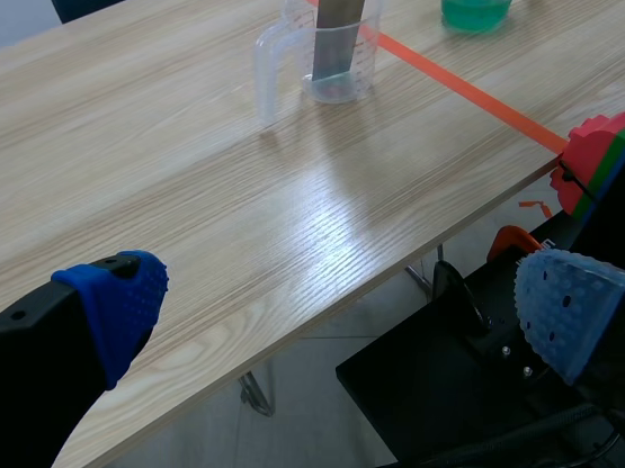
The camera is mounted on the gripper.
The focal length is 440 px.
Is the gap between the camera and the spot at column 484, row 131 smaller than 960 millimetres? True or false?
true
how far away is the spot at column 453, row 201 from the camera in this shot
The spot at column 453, row 201 sits about 361 millimetres away.
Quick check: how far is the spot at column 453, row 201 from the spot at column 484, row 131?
I get 94 millimetres.
